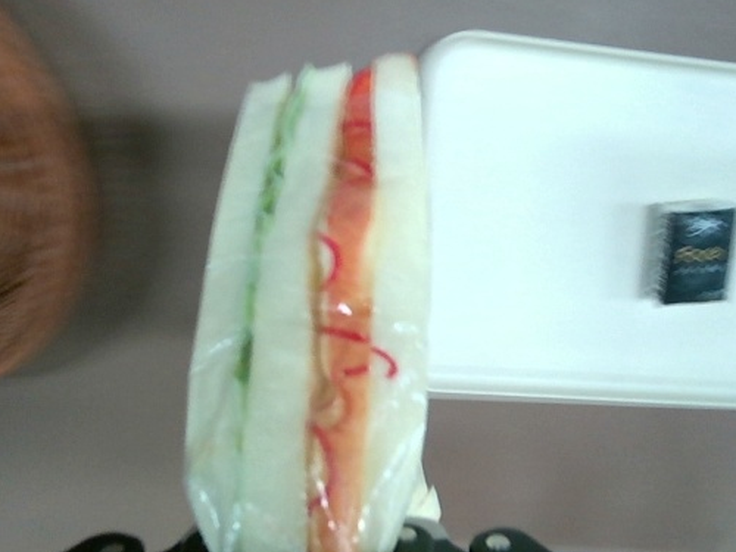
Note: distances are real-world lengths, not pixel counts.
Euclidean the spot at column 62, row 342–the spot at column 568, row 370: 385 millimeters
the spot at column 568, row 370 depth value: 448 millimeters
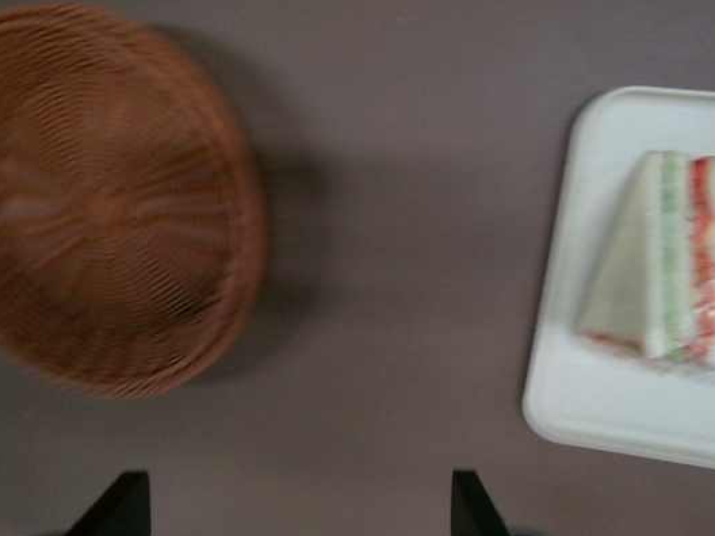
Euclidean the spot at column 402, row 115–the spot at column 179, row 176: 179 millimeters
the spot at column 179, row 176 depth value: 410 millimeters
